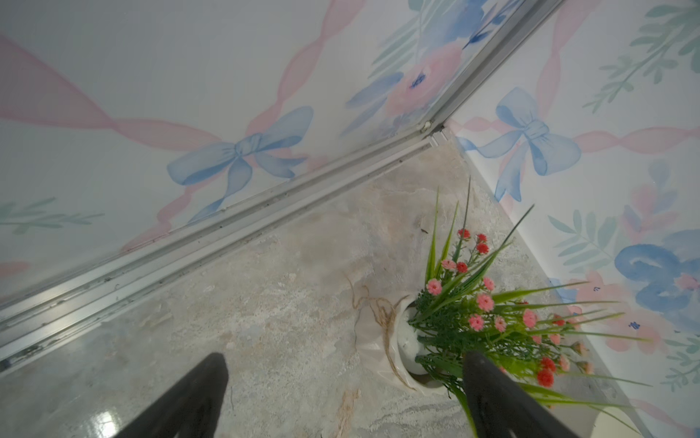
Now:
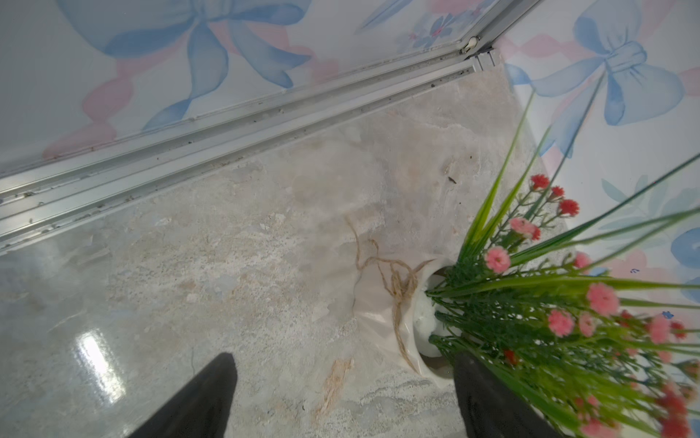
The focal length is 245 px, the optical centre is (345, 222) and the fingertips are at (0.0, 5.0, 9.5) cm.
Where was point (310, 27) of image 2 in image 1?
[306, 142]
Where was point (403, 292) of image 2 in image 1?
[387, 321]
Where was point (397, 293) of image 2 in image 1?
[383, 322]
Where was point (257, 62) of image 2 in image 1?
[271, 169]
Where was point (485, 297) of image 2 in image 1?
[439, 315]
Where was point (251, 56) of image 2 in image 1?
[267, 166]
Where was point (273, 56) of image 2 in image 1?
[281, 163]
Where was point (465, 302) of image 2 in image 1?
[432, 323]
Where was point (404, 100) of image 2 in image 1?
[378, 176]
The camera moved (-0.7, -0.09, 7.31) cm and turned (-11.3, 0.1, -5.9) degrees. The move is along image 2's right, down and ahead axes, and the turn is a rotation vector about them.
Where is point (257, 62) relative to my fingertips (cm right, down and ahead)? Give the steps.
In image 1: (271, 169)
Lens distortion: small, but non-square pixels can throw off triangulation
Depth by eye: about 21.0 cm
Right of the camera: about -7.5 cm
Down from the camera: about -12.8 cm
From the fingertips = (right, down, depth) - fingertips = (-7.5, -12.8, 21.0) - (0.0, 5.0, 9.5) = (-7.5, -17.8, 11.5) cm
Between the fingers? no
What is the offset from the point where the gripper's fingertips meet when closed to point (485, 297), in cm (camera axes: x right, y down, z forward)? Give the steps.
In image 1: (439, 315)
Lens distortion: small
With the camera's turn undone = (439, 315) rotated by (11.3, -0.1, 5.9) degrees = (426, 271)
Disparity in x = 426 - 485 = -59 px
Pixels from centre = 426 - 345 = 81 px
Depth = (focal length * move right - pixels from centre * move ahead) / disparity = (245 * (-0.7) - 81 * 7.31) / (-59) = (-171.5 - 592.11) / (-59) = -763.61 / (-59) = 12.9 cm
Right of the camera: about 7.4 cm
Down from the camera: about 3.7 cm
From the fingertips = (right, down, depth) - fingertips = (7.4, 3.7, 12.9) - (0.0, 5.0, 9.5) = (7.4, -1.3, 3.4) cm
Between the fingers? no
